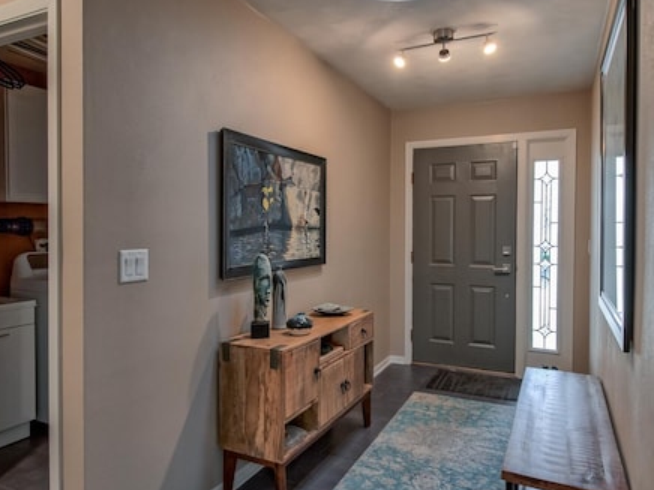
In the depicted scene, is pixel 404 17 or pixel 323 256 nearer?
pixel 404 17

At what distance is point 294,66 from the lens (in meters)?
2.57

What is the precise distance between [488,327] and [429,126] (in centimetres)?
190

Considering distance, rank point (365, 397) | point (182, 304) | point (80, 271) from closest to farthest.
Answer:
1. point (80, 271)
2. point (182, 304)
3. point (365, 397)

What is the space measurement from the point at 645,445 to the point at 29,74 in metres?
3.89

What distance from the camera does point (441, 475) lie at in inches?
87.0

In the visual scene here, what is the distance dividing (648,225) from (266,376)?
1.56 metres

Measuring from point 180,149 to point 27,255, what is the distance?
186cm

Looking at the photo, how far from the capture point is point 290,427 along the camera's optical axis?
2.22 m

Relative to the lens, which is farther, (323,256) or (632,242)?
(323,256)

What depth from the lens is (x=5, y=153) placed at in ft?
9.38

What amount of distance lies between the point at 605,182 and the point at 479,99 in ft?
6.52

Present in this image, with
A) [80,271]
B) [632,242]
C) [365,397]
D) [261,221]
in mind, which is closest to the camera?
[632,242]

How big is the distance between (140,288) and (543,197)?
124 inches

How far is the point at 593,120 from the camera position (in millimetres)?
2919

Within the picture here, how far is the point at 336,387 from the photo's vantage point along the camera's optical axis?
239 centimetres

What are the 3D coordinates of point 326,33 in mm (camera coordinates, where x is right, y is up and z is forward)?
(2, 1241, 2466)

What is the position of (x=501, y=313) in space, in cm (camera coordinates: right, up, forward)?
(153, -60, 365)

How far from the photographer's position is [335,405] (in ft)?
7.81

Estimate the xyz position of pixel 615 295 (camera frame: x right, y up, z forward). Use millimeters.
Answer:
(1120, -198, 1574)

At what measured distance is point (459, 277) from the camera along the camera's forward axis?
3.82 metres

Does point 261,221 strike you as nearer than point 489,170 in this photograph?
Yes

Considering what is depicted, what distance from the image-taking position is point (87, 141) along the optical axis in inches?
59.4
